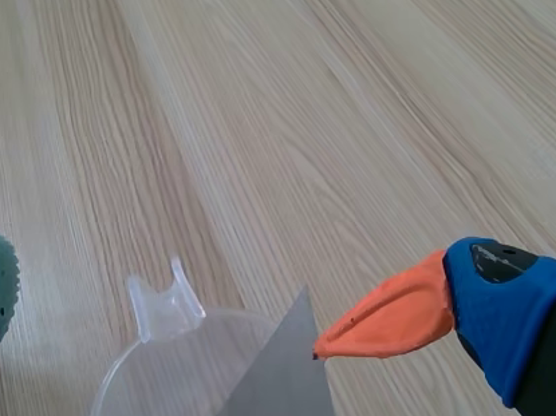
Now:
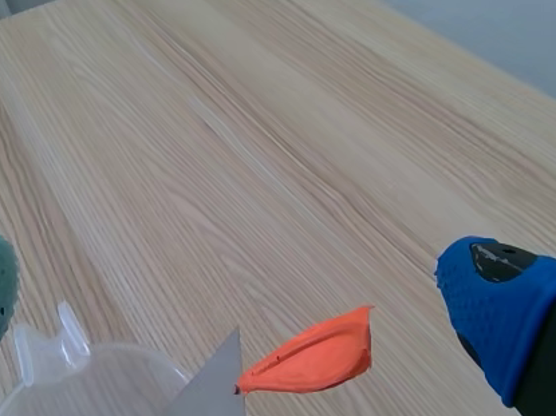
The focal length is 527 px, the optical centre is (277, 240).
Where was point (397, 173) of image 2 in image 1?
[535, 158]
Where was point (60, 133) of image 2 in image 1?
[182, 64]
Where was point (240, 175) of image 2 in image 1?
[362, 136]
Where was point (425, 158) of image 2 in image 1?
out of view
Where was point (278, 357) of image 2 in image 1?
moved
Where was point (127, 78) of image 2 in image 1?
[255, 12]
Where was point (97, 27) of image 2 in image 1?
out of view
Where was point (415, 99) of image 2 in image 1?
out of view
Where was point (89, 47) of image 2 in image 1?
out of view
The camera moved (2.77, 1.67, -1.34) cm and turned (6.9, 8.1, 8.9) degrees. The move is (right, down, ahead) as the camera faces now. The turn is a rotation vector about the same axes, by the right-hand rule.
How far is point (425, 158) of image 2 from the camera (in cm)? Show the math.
Same point in image 1: out of view, so can't triangulate
Depth ~ 41.6 cm
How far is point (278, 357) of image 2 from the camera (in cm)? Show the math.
Same point in image 1: it moved, so can't triangulate
Depth ~ 16.3 cm
